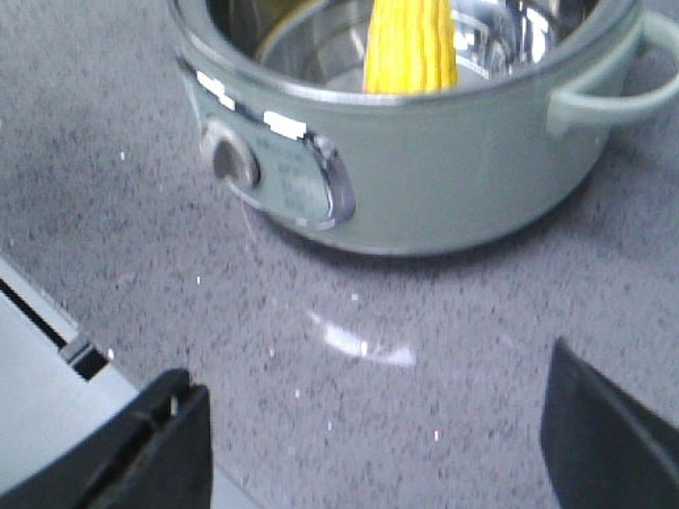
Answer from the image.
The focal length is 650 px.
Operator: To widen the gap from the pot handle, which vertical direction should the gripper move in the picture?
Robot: down
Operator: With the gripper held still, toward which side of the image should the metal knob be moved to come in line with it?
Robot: right
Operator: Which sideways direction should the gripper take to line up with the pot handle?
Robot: right
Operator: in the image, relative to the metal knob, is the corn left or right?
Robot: right
